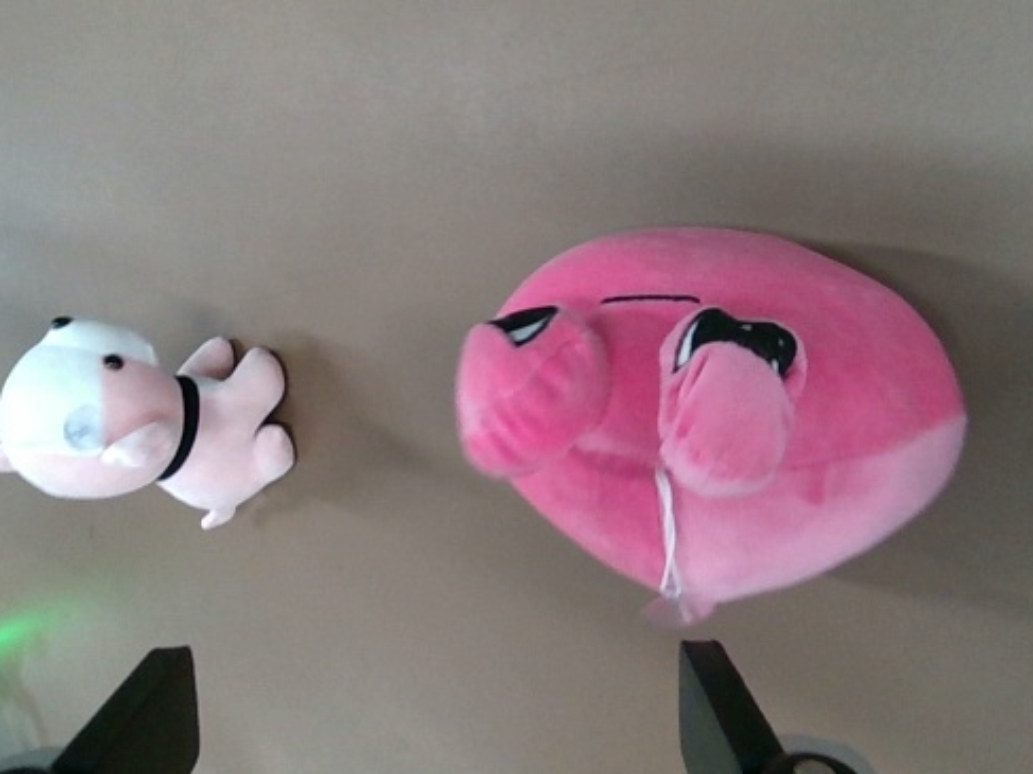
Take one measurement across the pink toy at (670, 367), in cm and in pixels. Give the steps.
Actual size ≈ 15.7 cm
Endpoints: (543, 265), (879, 537)
Size in pixels = √((879 − 543)² + (537 − 265)²) = 432 px
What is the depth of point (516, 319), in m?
0.277
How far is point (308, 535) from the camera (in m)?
0.607
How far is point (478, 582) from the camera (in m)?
0.518
